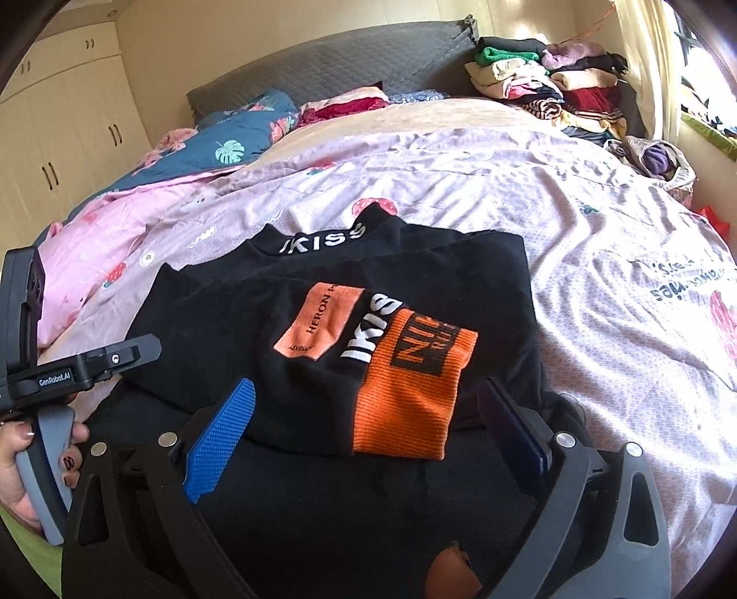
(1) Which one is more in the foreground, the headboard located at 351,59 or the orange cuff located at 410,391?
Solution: orange cuff
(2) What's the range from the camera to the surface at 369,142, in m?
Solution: 0.520
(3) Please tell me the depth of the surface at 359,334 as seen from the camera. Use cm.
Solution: 17.6
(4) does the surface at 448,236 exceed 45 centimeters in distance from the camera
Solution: No
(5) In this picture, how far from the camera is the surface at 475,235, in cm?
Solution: 22.9
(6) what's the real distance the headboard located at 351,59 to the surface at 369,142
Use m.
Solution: 1.511
